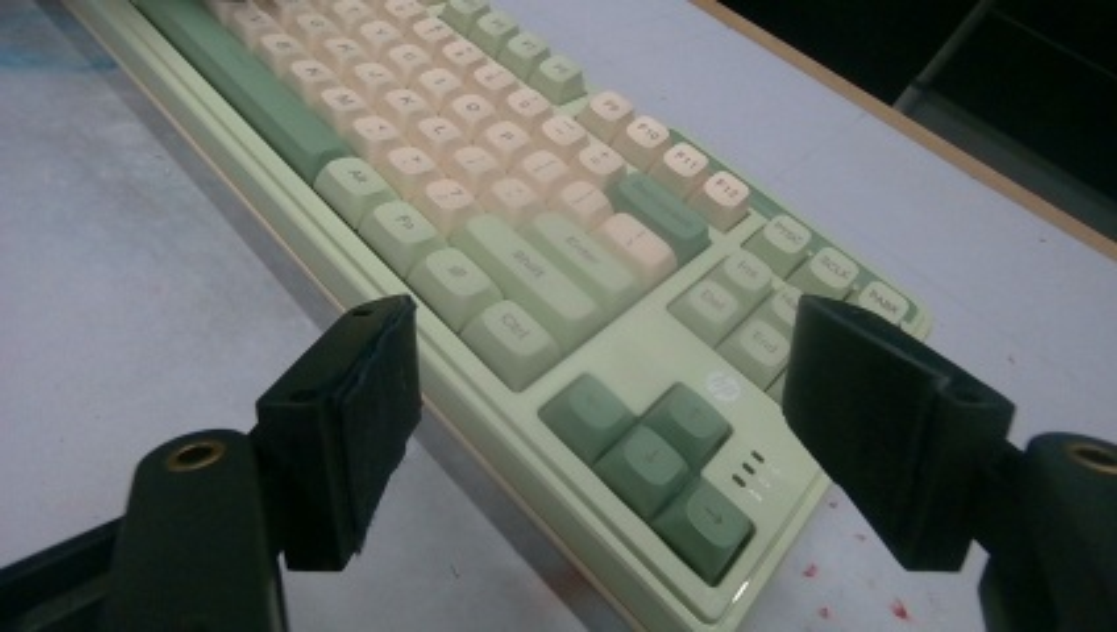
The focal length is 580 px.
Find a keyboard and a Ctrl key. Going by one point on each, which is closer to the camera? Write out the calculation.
Keyboard: pixel (462, 180), depth ≈ 18.9 cm
Ctrl key: pixel (507, 335), depth ≈ 15.1 cm
Compare the depths: 15.1 < 18.9
Answer: Ctrl key
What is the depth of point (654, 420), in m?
0.149
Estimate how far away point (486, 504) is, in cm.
15.0
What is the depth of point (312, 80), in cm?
19.7
